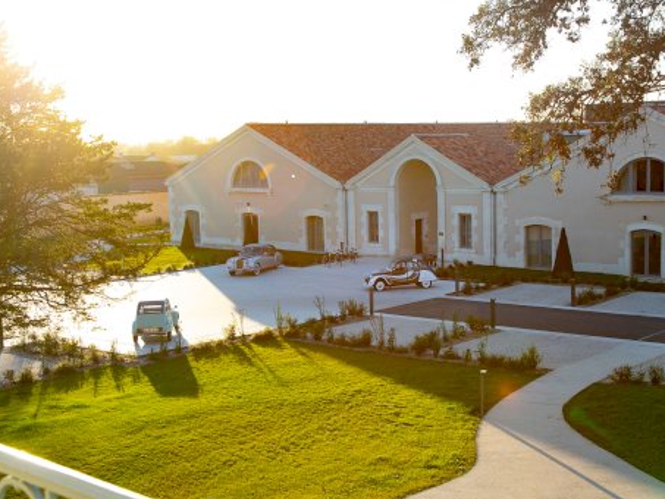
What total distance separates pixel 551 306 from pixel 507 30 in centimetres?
1539

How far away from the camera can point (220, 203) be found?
51929 millimetres

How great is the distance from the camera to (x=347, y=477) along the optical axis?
13.9 meters

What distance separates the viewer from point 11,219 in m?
17.6

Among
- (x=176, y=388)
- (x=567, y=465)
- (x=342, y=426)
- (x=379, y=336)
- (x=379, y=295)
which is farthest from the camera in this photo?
(x=379, y=295)

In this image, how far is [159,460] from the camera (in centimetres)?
1505

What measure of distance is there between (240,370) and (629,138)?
2031cm

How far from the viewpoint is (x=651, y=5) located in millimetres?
16487

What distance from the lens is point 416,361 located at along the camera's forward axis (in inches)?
894

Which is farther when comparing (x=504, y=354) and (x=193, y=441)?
(x=504, y=354)

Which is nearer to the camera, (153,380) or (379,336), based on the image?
(153,380)

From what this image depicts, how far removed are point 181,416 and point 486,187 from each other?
25309mm

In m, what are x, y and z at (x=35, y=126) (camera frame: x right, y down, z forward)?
(-5.88, -2.43, 17.83)

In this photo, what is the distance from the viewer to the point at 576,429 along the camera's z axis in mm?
16246

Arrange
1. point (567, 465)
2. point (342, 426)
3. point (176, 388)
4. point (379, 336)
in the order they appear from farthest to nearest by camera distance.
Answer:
point (379, 336) > point (176, 388) > point (342, 426) > point (567, 465)

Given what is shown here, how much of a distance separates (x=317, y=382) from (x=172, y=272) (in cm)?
2325

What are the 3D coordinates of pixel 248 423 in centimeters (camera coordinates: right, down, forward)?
(-161, 334, 1716)

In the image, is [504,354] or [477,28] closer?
[477,28]

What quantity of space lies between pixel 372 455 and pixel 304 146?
3563cm

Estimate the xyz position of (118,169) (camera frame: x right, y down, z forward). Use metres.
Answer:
(-18.77, -7.01, 78.62)

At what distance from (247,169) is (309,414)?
113 feet

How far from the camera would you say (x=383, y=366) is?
2229cm

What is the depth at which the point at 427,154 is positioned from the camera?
140 ft
